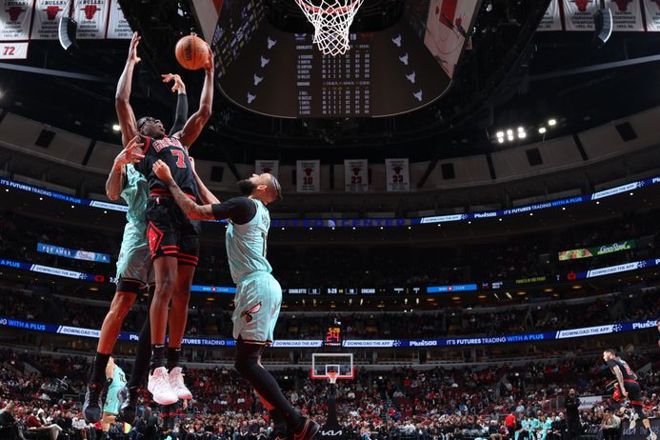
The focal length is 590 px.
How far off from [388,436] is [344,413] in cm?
648

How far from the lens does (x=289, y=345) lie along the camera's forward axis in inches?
1240

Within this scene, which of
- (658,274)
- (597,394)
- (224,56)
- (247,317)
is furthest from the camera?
(658,274)

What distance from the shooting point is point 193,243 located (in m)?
5.01

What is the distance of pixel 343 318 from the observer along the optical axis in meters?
36.0

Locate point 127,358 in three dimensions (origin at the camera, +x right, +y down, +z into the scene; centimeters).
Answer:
(-1093, 746, 3164)

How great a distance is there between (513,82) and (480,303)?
58.2 ft

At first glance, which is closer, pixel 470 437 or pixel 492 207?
pixel 470 437

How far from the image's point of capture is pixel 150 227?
469 centimetres

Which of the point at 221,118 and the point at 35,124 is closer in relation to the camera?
the point at 221,118

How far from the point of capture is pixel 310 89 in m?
18.9

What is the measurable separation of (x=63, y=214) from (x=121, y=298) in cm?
3047

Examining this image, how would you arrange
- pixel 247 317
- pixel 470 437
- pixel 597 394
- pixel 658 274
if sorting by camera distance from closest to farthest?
pixel 247 317 < pixel 470 437 < pixel 597 394 < pixel 658 274

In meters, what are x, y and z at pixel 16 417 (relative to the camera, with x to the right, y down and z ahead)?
(-9.55, 6.02, 17.85)

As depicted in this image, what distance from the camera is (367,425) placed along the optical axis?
2252cm

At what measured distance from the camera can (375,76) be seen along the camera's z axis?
739 inches

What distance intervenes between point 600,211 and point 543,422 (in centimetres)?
1633

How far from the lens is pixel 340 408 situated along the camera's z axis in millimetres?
29566

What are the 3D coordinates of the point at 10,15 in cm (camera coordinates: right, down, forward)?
(-889, -567, 1628)

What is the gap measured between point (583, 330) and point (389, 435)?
41.5 ft

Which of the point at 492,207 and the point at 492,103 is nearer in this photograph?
the point at 492,103

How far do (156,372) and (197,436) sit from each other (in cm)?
1796

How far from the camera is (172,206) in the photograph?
4.72m
